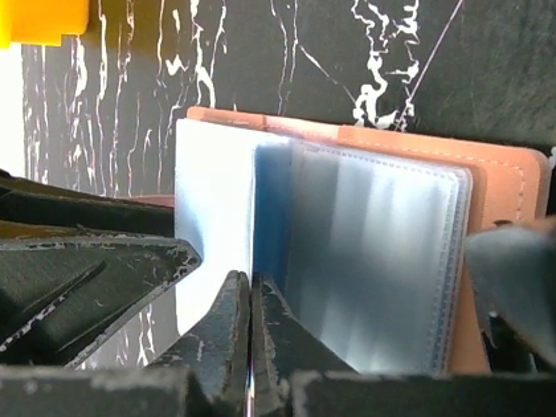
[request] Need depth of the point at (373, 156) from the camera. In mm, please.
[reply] Maybe 133 mm.
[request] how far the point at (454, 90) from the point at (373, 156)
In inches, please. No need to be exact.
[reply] It's about 1 in.
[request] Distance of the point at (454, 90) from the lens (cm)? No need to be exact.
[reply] I'd estimate 12 cm.
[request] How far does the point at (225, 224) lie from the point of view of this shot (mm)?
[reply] It's roughly 187 mm from the lens.
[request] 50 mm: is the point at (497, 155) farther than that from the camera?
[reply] Yes.
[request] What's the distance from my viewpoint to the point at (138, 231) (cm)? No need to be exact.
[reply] Close to 22 cm.
